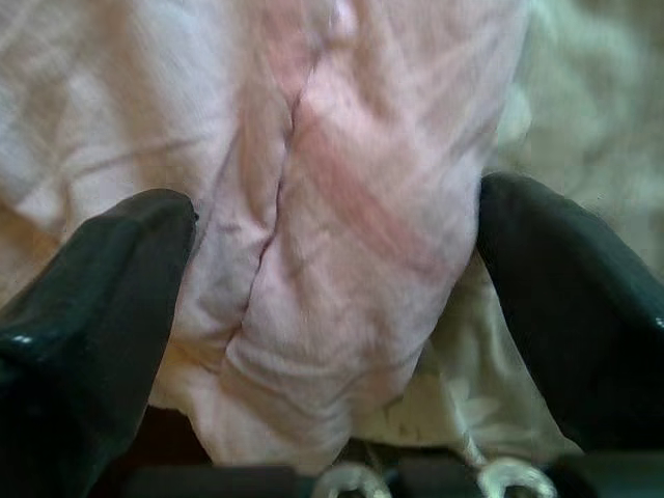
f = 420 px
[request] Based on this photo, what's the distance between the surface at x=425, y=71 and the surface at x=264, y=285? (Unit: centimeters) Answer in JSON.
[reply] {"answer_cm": 5.9}
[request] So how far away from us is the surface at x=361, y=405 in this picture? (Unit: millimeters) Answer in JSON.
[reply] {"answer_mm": 104}
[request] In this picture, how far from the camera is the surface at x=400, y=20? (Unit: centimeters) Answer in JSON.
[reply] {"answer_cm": 8.2}
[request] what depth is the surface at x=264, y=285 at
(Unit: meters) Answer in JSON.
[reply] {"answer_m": 0.099}
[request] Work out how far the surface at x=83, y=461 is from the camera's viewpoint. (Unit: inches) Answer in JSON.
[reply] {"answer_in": 2.4}
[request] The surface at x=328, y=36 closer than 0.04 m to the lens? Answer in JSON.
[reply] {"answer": false}
